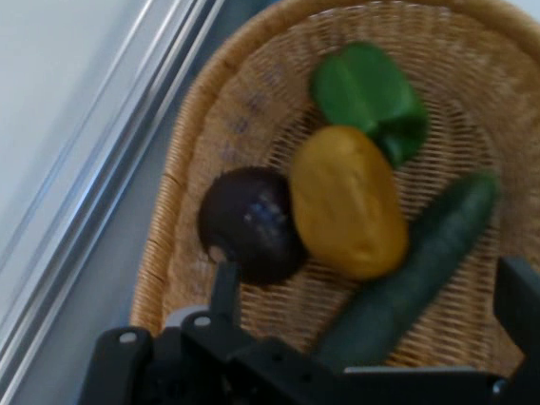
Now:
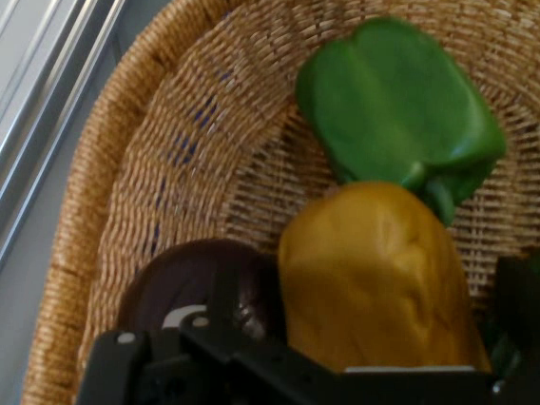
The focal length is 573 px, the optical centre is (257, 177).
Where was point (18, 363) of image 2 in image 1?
[117, 287]
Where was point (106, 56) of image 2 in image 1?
[189, 75]
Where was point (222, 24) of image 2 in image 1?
[266, 46]
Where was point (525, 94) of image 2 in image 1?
[457, 93]
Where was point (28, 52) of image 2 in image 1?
[140, 69]
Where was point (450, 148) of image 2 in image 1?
[390, 112]
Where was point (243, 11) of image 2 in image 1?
[279, 39]
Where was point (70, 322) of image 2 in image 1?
[173, 208]
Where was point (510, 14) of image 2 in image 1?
[445, 42]
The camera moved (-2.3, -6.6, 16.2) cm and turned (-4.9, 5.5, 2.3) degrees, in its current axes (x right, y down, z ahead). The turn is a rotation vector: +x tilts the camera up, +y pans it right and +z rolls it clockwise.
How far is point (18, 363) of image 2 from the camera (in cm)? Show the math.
In image 1: (117, 287)
Lens distortion: small
Corrected for the turn = (117, 287) rotated by (4.9, -5.5, -2.3) degrees = (63, 246)
Parallax in y = 246 - 363 = -117 px
Pixels from centre = 246 - 177 = 69 px
Depth = (focal length * move down - pixels from centre * move ahead) / parallax = (573 * (-6.6) - 69 * 16.2) / (-117) = (-3781.8 - 1117.8) / (-117) = -4899.6 / (-117) = 41.9 cm
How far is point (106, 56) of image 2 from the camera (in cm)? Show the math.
In image 1: (189, 75)
Lens distortion: small
Corrected for the turn = (189, 75) rotated by (4.9, -5.5, -2.3) degrees = (125, 25)
Parallax in y = 25 - 56 = -31 px
Pixels from centre = 25 - 177 = -152 px
Depth = (focal length * move down - pixels from centre * move ahead) / parallax = (573 * (-6.6) - (-152) * 16.2) / (-31) = (-3781.8 - (-2462.4)) / (-31) = -1319.4 / (-31) = 42.6 cm
